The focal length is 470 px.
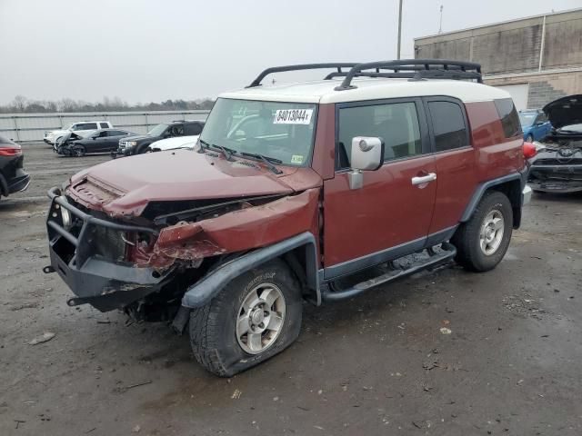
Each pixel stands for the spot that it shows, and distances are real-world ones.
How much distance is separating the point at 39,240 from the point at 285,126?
495cm

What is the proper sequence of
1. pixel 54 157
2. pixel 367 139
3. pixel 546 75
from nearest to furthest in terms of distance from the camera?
pixel 367 139 → pixel 54 157 → pixel 546 75

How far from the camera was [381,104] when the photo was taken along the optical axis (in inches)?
155

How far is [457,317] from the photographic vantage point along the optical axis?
13.9 feet

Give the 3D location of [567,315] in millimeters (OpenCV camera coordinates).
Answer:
(2499, 882, 4238)

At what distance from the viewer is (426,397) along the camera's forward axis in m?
3.11

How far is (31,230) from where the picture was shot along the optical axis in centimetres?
757

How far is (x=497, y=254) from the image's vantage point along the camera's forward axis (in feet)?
17.7

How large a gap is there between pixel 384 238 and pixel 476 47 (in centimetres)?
3792

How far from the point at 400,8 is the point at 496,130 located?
21.5 metres

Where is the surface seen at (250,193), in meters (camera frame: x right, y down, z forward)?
(-0.28, -0.17, 3.24)

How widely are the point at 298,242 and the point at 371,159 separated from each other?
0.79m

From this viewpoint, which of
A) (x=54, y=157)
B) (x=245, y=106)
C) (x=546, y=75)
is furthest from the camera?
(x=546, y=75)

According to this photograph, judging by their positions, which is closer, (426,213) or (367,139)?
(367,139)

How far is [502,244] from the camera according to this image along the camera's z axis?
5398 millimetres

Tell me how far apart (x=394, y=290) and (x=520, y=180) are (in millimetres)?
2018

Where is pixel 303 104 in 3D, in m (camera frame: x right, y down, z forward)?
(0.10, -0.90, 3.72)

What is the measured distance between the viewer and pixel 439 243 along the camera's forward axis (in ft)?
15.9

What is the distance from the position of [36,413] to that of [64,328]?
48.7 inches

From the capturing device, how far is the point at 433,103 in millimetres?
4375

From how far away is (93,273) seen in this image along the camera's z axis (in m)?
3.08

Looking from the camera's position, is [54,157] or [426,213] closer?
[426,213]

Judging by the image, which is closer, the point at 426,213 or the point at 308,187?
the point at 308,187
